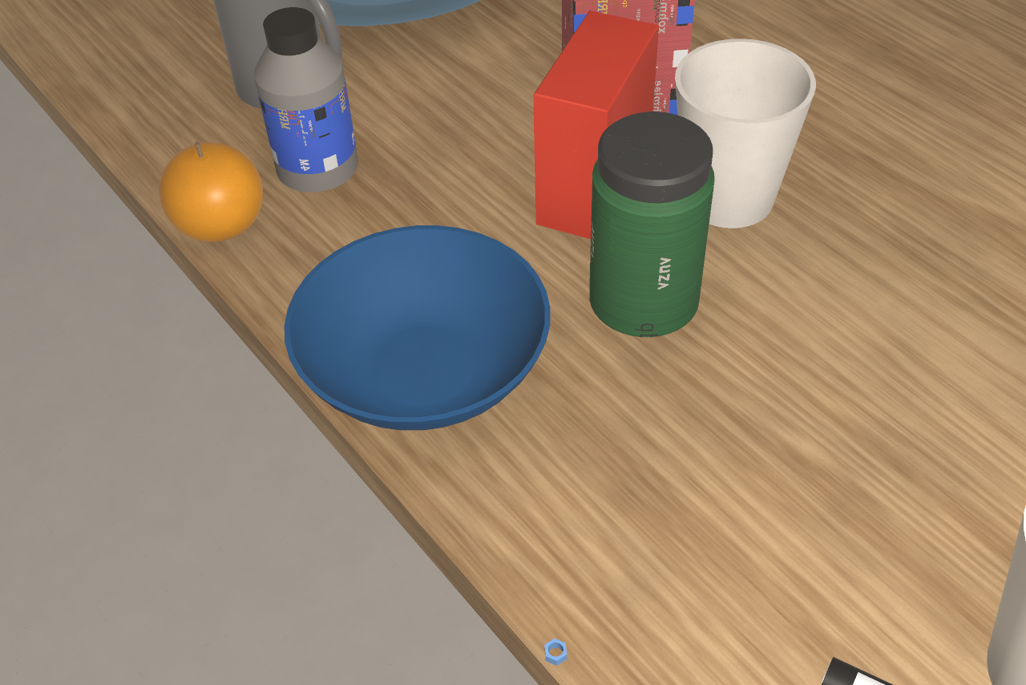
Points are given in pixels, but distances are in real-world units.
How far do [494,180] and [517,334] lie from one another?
150 mm

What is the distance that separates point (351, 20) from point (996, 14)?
0.466 m

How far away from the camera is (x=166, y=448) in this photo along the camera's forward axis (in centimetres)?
160.5

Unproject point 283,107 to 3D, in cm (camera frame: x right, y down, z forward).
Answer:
(-13.7, -14.0, 71.1)

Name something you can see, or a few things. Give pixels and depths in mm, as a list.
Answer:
- bowl (418, 326): 675 mm
- cup (745, 144): 666 mm

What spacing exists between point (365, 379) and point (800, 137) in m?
0.335

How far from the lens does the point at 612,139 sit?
0.604 metres

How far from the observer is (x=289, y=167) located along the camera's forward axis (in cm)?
74.8

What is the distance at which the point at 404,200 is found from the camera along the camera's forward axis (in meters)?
0.752

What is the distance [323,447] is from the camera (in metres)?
1.599

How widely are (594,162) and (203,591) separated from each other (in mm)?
978

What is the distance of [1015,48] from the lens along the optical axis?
838 mm

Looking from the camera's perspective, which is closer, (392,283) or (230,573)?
(392,283)

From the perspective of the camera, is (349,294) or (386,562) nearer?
(349,294)

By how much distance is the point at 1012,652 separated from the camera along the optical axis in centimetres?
49.4

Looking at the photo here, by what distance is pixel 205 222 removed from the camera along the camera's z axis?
0.698 metres

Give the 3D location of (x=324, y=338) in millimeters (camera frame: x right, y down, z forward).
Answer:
(-103, -2, 650)

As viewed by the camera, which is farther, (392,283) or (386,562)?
(386,562)
